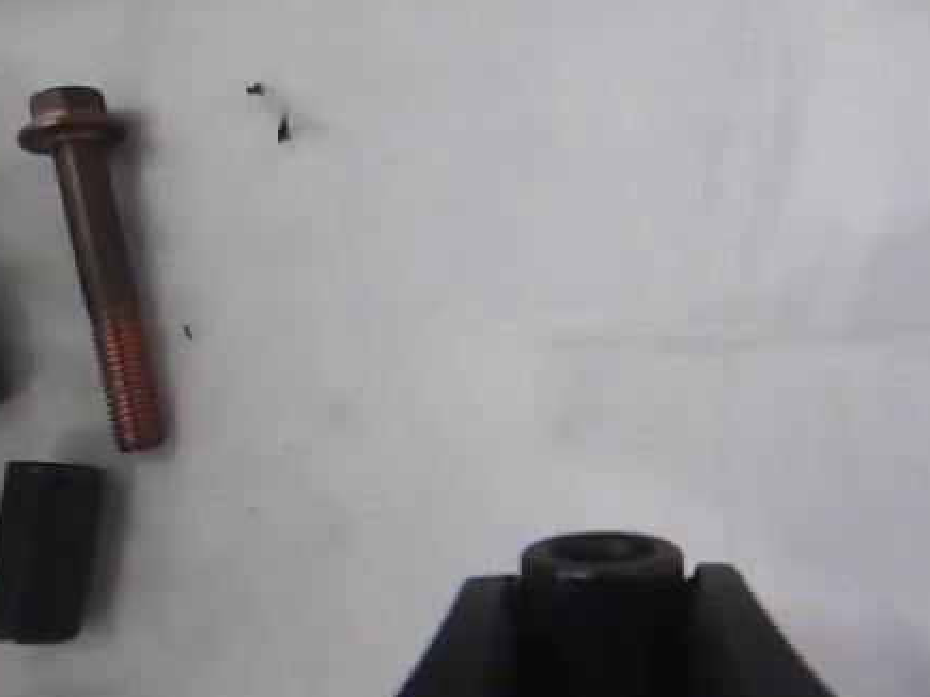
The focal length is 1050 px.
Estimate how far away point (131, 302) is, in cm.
20.8
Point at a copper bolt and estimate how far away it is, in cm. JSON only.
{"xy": [69, 129], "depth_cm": 20.6}
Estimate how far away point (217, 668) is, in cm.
20.8
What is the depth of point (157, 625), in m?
0.209
